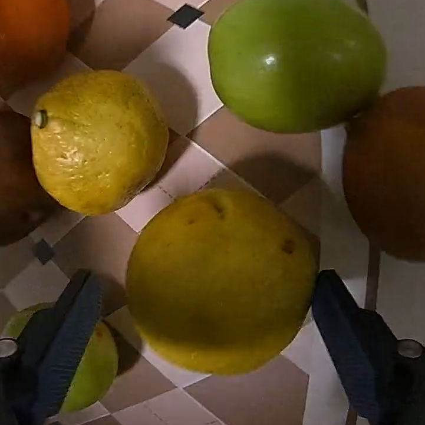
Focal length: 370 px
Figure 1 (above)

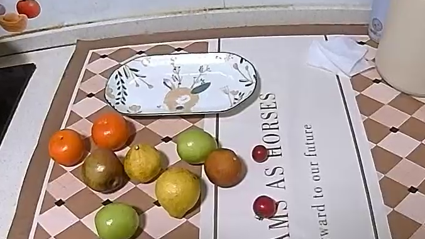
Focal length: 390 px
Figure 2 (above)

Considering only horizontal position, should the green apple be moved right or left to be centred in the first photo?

Left

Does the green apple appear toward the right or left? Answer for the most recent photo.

Left

